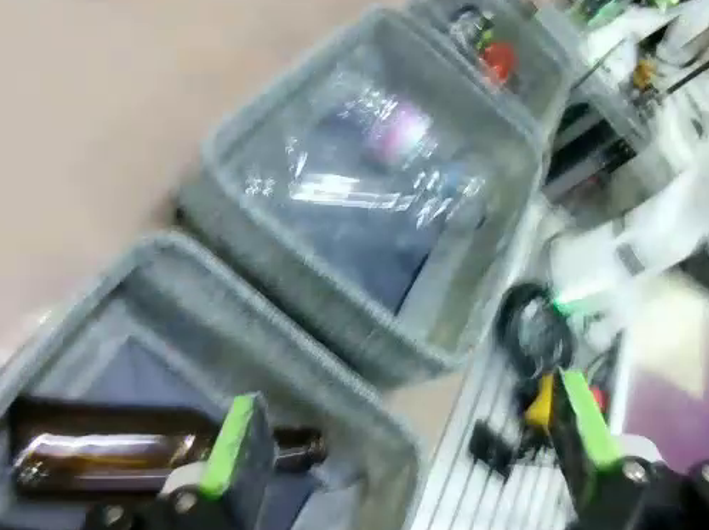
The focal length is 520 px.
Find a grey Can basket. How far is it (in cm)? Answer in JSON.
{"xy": [421, 342], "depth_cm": 31.1}
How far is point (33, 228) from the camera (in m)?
0.286
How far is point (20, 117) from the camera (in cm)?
30.4
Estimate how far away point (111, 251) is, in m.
0.316
